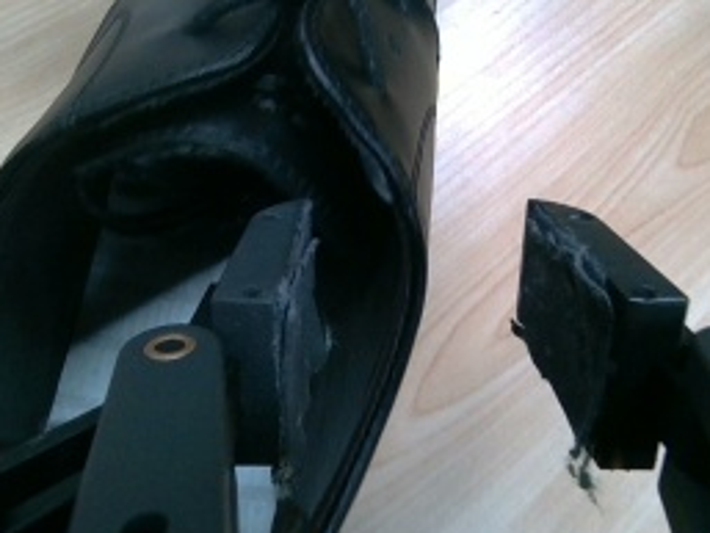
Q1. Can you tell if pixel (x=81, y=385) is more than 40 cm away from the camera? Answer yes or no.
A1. no

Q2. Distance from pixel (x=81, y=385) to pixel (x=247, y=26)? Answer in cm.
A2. Straight line: 12.8 cm.

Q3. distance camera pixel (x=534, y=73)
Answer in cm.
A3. The camera is 23.4 cm from pixel (x=534, y=73).

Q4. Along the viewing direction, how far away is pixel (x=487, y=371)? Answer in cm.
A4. The camera is 20.3 cm from pixel (x=487, y=371).

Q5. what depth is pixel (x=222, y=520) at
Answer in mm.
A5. It's roughly 50 mm from the lens.

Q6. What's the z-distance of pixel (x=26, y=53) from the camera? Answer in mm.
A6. It's 196 mm away.

